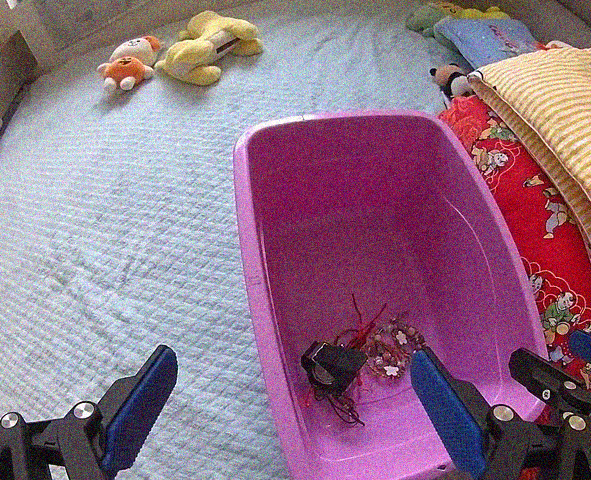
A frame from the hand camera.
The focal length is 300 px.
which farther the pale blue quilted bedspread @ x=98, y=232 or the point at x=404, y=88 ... the point at x=404, y=88
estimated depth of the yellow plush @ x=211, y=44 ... 55 centimetres
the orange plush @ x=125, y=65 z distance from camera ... 56 centimetres
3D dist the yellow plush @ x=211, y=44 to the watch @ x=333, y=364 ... 66 centimetres
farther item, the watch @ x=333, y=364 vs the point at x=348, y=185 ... the point at x=348, y=185
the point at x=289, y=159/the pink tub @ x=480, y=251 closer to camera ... the pink tub @ x=480, y=251
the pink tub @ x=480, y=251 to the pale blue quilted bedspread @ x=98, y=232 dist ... 57 centimetres
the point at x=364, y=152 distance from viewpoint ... 35 centimetres
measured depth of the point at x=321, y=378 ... 33 centimetres
